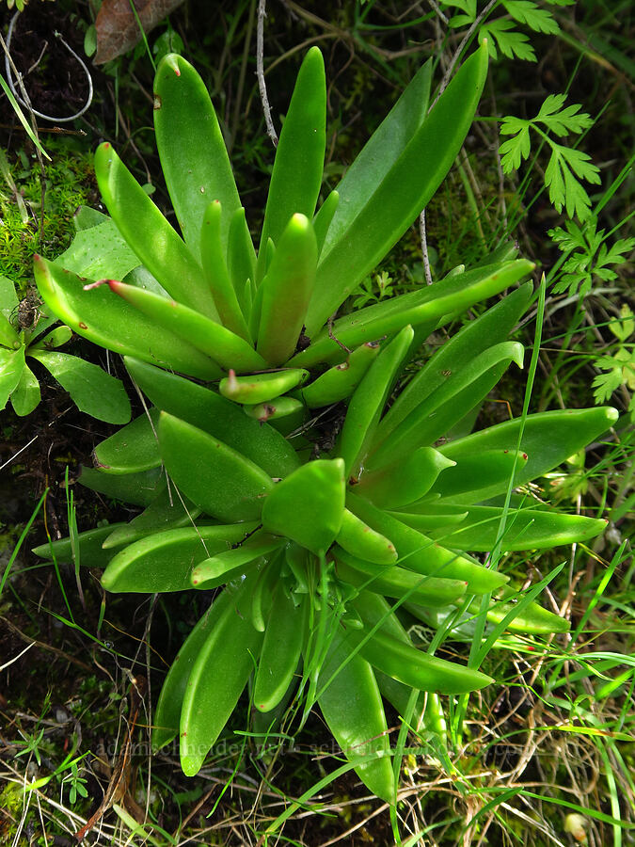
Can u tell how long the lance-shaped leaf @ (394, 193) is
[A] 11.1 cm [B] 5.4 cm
[A] 11.1 cm

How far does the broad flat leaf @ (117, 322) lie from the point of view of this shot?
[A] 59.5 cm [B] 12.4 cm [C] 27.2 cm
[C] 27.2 cm

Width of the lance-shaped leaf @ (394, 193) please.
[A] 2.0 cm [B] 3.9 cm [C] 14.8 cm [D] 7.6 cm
[A] 2.0 cm

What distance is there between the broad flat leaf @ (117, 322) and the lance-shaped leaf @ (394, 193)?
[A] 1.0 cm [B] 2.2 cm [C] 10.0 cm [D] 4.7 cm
[C] 10.0 cm

